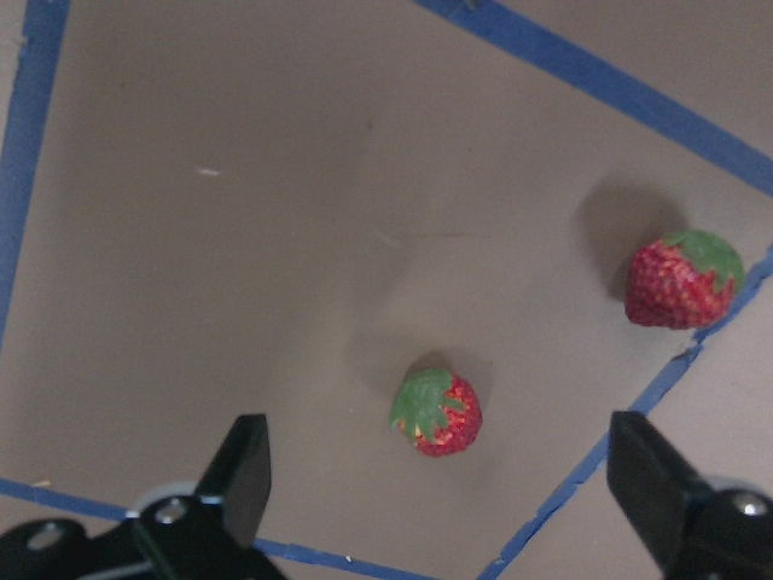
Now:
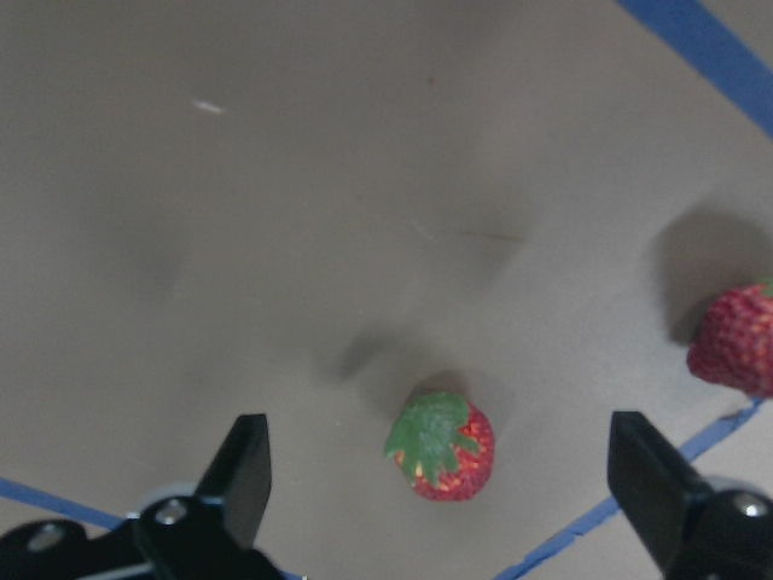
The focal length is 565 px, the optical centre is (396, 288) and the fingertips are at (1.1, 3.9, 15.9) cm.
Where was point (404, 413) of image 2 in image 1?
[401, 388]
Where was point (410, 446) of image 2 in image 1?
[407, 413]
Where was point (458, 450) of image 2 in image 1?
[446, 409]
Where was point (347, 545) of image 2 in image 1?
[364, 515]
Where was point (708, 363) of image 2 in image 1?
[636, 308]
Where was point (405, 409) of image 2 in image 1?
[401, 385]
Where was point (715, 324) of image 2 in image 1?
[634, 276]
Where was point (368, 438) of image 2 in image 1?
[373, 413]
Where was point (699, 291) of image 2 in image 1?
[621, 252]
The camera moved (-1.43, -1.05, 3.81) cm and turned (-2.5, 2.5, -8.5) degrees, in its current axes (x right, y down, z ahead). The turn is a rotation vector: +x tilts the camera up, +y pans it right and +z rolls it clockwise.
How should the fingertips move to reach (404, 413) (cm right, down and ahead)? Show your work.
In image 1: (401, 388)
Lens distortion: small
Corrected for the turn = (401, 388) rotated by (2.5, -2.5, 8.5) degrees = (364, 361)
Disparity in y = 361 - 413 = -52 px
Pixels from centre = 361 - 288 = 73 px
Depth = (focal length · move down - pixels from centre · move ahead) / disparity = (565 · (-1.05) - 73 · 3.81) / (-52) = (-593.25 - 278.13) / (-52) = -871.38 / (-52) = 16.8 cm
Right of the camera = (x - centre x) · depth / focal length = (404 - 396) · 16.8 / 565 = 0.2 cm
Down from the camera = (y - centre y) · depth / focal length = (413 - 288) · 16.8 / 565 = 3.7 cm
Offset = (right, down, depth) - fingertips = (0.2, 3.7, 16.8) - (1.1, 3.9, 15.9) = (-0.9, -0.2, 0.9) cm
If I closed now, would that point be between the fingertips? maybe
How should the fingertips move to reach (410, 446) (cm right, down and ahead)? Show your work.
In image 1: (407, 413)
Lens distortion: small
Corrected for the turn = (407, 413) rotated by (2.5, -2.5, 8.5) degrees = (366, 386)
Disparity in y = 386 - 446 = -60 px
Pixels from centre = 386 - 288 = 98 px
Depth = (focal length · move down - pixels from centre · move ahead) / disparity = (565 · (-1.05) - 98 · 3.81) / (-60) = (-593.25 - 373.38) / (-60) = -966.63 / (-60) = 16.1 cm
Right of the camera = (x - centre x) · depth / focal length = (410 - 396) · 16.1 / 565 = 0.4 cm
Down from the camera = (y - centre y) · depth / focal length = (446 - 288) · 16.1 / 565 = 4.5 cm
Offset = (right, down, depth) - fingertips = (0.4, 4.5, 16.1) - (1.1, 3.9, 15.9) = (-0.7, 0.6, 0.2) cm
If I closed now, would that point be between the fingertips? yes
